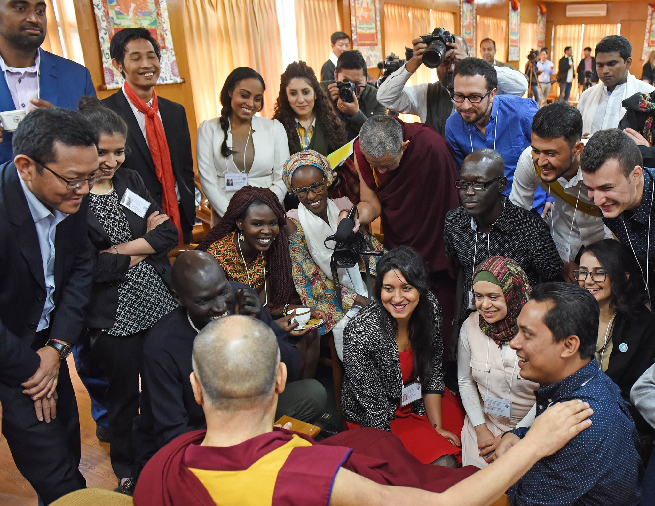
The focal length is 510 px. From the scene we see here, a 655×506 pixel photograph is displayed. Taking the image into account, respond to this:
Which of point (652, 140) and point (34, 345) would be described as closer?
point (34, 345)

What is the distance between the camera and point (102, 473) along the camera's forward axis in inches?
95.1

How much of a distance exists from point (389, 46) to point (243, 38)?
3827 millimetres

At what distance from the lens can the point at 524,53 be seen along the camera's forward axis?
1616 cm

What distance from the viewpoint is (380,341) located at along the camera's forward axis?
222 cm

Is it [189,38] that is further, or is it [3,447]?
[189,38]

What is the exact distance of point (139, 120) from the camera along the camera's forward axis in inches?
112

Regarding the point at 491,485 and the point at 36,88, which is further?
the point at 36,88

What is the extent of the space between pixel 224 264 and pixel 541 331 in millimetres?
1502

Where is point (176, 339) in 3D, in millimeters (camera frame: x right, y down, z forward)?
(-567, 323, 1896)

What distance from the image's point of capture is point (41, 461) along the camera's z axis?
1758 millimetres

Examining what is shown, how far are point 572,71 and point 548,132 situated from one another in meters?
14.6

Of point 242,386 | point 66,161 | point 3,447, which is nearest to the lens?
point 242,386

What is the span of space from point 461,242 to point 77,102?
2.04m

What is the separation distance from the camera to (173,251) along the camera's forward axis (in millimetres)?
2848

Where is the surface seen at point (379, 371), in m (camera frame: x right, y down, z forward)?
(0.23, 0.53, 2.26)

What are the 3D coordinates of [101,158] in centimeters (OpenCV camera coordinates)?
(-93, -39, 207)

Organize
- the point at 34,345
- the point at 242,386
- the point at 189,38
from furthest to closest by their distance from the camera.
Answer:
the point at 189,38
the point at 34,345
the point at 242,386

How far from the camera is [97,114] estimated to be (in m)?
2.11

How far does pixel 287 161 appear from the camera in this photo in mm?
2746

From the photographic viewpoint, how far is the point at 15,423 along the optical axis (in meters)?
1.71

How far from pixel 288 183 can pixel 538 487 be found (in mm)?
1862

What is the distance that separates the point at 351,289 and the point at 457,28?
11.0 m
